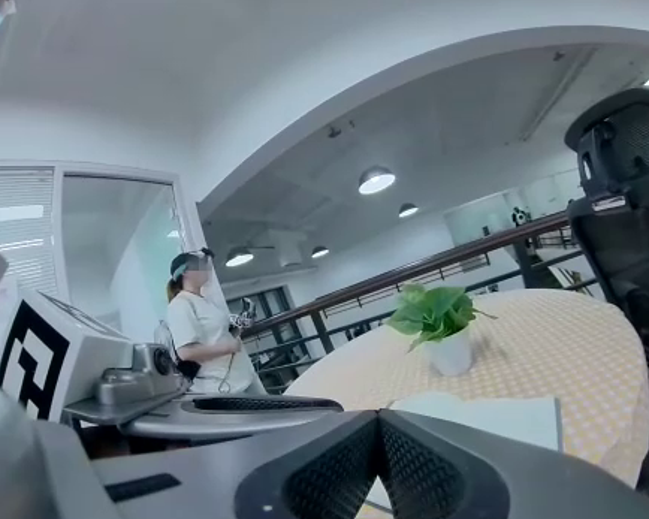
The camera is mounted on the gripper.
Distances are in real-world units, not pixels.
**Distance, the spot at pixel [325, 461] to the spot at pixel [461, 256]?**
122.5 centimetres

**I'd like to know how much farther the spot at pixel [461, 256] is than the spot at pixel [211, 427] from where the camera is.**
96.7 centimetres

**Depth comparison between the spot at pixel [486, 356] and the spot at pixel [265, 446]: which is farther?**
the spot at pixel [486, 356]

**Can you tell me which is farther away, the spot at pixel [337, 94] or the spot at pixel [407, 438]?**
the spot at pixel [337, 94]

**How much distance separates the camera from the spot at pixel [325, 461]?**
5.8 centimetres

